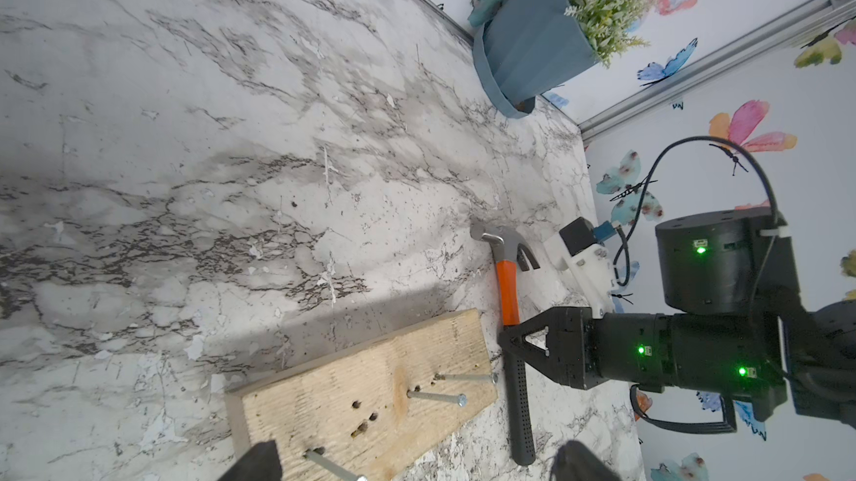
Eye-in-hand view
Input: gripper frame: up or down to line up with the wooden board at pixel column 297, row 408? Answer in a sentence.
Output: In the tool frame, the vertical direction toward the wooden board at pixel column 297, row 408 is down.
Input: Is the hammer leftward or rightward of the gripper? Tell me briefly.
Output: Should be right.
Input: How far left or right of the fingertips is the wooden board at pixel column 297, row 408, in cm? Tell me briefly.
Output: Close to 6.4cm left.
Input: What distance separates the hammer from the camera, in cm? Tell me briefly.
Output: Depth: 41.4cm.
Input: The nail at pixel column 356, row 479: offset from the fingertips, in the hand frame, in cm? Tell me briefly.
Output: 2.5cm left, 5.9cm down and 3.1cm forward from the fingertips.
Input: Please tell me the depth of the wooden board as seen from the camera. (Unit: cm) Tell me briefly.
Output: 18.6cm or so.
